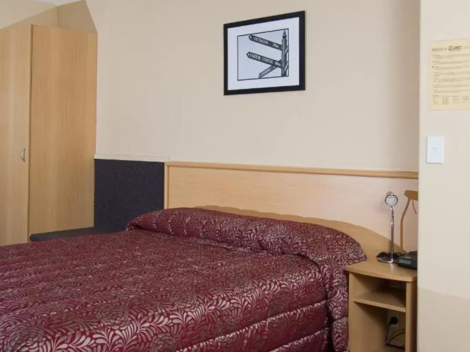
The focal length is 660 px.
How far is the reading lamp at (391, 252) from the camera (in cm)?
334.6
